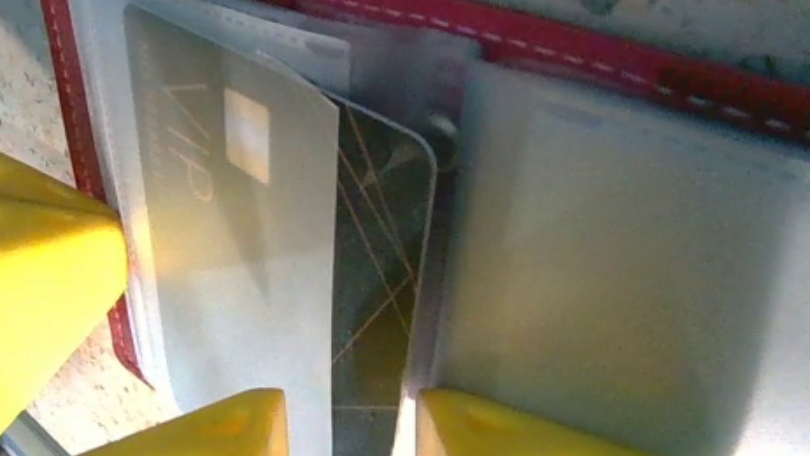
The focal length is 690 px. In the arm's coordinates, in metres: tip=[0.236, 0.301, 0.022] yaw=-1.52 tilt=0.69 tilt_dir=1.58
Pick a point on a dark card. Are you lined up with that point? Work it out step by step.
Dark card: at (381, 248)
Where the gripper would land, going straight down: (374, 401)
Offset right in the picture ≈ 0.001 m
Offset up in the picture ≈ 0.026 m
Picture right, in the arm's axes = (cos(yaw), sin(yaw)) = (cos(-1.52), sin(-1.52)) = (0.051, -0.999)
Picture up, in the arm's axes = (-sin(yaw), cos(yaw)) = (0.999, 0.051)
Move = offset right × picture right + offset up × picture up = 0.001 × (0.051, -0.999) + 0.026 × (0.999, 0.051) = (0.026, 0.000) m
Goal = tip + move = (0.236, 0.301) + (0.026, 0.000) = (0.262, 0.301) m
Distance to move = √(0.026² + 0.000²) = 0.026 m
Lined up (within 0.02 m)? 0.026 ≥ 0.02, so no
